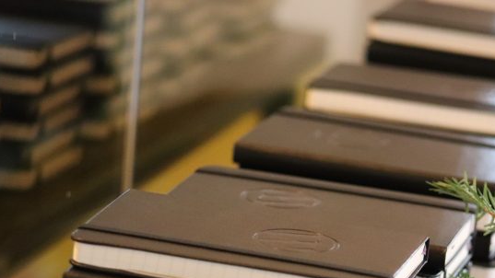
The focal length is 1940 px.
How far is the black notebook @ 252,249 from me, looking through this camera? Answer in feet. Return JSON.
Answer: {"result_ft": 3.6}
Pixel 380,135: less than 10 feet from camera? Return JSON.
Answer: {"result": true}
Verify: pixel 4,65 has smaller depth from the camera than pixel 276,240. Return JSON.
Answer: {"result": false}
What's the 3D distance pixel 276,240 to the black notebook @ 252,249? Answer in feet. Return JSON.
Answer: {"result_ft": 0.1}
